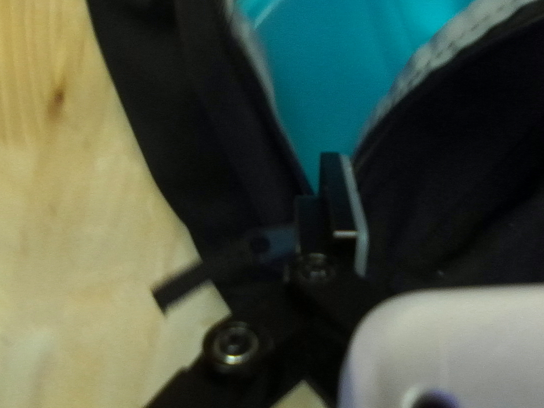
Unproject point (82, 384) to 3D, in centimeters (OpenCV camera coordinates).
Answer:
(-11.1, 10.5, 31.9)

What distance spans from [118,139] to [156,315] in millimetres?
113

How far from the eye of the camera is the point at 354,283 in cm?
10.2

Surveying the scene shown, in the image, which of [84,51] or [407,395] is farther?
[84,51]

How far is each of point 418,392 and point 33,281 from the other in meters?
0.261

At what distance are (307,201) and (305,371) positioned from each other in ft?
0.140

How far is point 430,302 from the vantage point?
0.260ft

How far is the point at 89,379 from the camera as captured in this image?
0.321 m

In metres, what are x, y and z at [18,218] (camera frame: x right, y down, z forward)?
(-0.128, 0.007, 0.272)

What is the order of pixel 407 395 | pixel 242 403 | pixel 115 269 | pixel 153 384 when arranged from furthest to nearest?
1. pixel 153 384
2. pixel 115 269
3. pixel 242 403
4. pixel 407 395

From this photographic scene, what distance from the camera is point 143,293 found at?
0.320 metres

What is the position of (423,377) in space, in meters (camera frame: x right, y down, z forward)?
(0.020, 0.023, 0.070)

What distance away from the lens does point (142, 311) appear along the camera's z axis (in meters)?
0.323

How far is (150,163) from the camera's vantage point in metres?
0.292

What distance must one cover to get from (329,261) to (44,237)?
217 mm

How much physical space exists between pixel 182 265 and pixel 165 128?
9.1cm

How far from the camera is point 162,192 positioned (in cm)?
30.1

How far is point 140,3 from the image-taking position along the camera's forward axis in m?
0.251

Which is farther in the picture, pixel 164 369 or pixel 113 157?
pixel 164 369

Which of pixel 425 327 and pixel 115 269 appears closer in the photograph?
pixel 425 327

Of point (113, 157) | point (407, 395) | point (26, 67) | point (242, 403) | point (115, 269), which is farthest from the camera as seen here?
point (115, 269)

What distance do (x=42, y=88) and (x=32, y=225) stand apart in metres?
0.071

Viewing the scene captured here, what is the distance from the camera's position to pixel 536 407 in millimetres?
65
